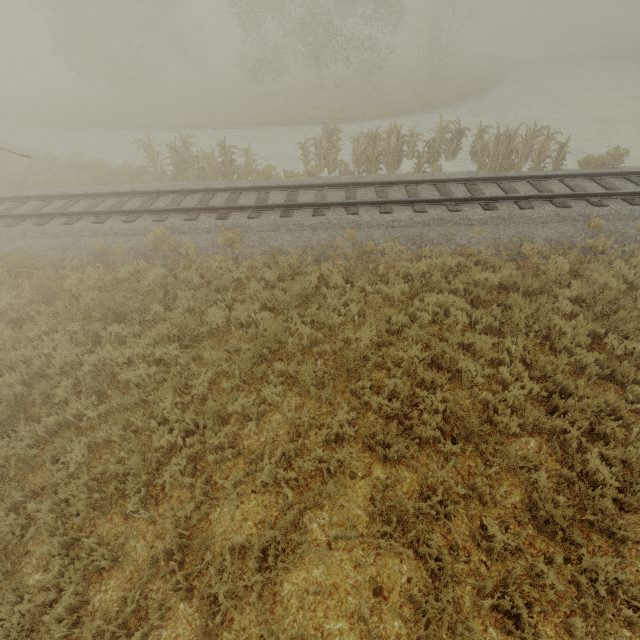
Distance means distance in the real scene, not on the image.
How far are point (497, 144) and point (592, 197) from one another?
14.4 ft

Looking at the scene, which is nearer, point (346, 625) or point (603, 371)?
point (346, 625)

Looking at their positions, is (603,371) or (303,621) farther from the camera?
(603,371)

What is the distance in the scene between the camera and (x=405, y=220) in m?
9.15

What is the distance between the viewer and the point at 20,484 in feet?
15.3

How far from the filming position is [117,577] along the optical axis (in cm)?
403

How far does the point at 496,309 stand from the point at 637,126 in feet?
66.6

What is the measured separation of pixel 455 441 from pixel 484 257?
16.5 ft

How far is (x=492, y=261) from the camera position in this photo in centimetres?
816

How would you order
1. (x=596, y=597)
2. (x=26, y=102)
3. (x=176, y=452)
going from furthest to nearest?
(x=26, y=102), (x=176, y=452), (x=596, y=597)

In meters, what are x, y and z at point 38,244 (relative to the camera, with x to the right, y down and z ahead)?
(-8.41, -2.26, 9.56)

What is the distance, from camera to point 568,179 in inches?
407

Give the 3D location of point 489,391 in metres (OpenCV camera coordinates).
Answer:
(3.01, 1.27, 5.68)

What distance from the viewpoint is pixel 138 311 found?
764cm

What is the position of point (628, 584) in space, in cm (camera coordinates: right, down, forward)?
(341, 292, 353)

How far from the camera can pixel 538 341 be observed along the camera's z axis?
6086mm

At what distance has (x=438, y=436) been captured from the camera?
4949 millimetres

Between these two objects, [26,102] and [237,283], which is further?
[26,102]

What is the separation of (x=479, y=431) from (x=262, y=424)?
3.44 meters

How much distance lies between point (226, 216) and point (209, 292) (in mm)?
3409

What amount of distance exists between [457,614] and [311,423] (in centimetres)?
287

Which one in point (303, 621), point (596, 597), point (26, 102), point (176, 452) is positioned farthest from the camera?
point (26, 102)
